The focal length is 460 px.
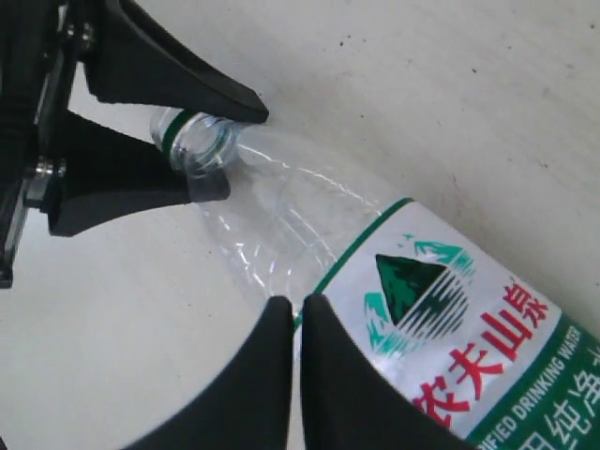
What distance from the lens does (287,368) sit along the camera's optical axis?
3.33 inches

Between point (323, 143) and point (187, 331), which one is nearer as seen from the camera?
point (323, 143)

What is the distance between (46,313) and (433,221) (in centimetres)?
25.1

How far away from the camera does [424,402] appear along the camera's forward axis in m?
0.121

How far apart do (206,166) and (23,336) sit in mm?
203

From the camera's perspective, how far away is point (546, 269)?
15.6cm

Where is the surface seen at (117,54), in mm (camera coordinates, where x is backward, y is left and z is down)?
(-151, 59, -48)

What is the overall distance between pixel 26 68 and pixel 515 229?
0.526 feet

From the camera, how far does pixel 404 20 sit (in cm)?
17.2

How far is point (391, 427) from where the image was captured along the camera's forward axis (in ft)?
0.208

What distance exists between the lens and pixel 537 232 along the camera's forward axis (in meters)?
0.157

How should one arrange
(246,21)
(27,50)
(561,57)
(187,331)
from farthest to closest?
(187,331)
(246,21)
(561,57)
(27,50)

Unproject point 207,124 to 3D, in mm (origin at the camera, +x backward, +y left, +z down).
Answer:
(-187, 37, -32)

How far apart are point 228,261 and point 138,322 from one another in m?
0.073

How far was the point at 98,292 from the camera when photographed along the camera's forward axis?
264 mm

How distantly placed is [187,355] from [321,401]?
0.181 metres

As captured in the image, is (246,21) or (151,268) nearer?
(246,21)

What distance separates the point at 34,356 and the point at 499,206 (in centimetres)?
28.9

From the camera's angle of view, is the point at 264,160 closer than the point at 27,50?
No

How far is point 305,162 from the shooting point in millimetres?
190

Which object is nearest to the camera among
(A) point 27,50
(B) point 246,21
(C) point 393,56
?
(A) point 27,50

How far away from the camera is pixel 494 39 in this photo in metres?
0.159

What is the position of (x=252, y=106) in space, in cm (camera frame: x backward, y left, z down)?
(-19.0, 1.9, -4.0)
